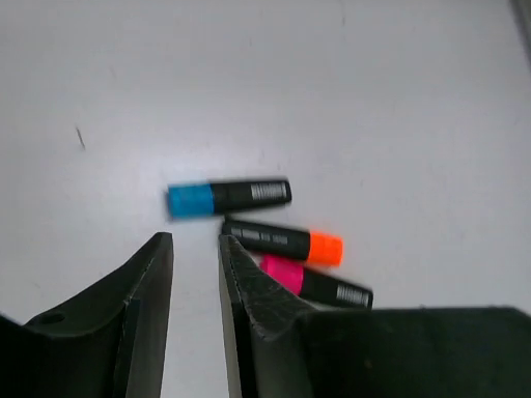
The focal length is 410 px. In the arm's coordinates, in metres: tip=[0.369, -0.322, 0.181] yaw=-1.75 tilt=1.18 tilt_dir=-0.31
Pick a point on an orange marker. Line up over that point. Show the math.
Orange marker: pixel (315, 248)
Spot straight below the gripper: (134, 276)
Gap right in the image ~ 0.145 m
Gap up in the image ~ 0.024 m
Image right, in the arm's axes = (cos(yaw), sin(yaw)) = (cos(-1.75), sin(-1.75)) = (-0.178, -0.984)
Image up, in the arm's axes = (-sin(yaw), cos(yaw)) = (0.984, -0.178)
Move = gap right * image right + gap up * image up = 0.145 * (-0.178, -0.984) + 0.024 * (0.984, -0.178) = (-0.002, -0.147) m
Target = tip + move = (0.369, -0.322) + (-0.002, -0.147) = (0.367, -0.469) m
Length of the move = sqrt((-0.002)**2 + (-0.147)**2) = 0.147 m
Lined up already (within 0.02 m)? 0.147 >= 0.02, so no
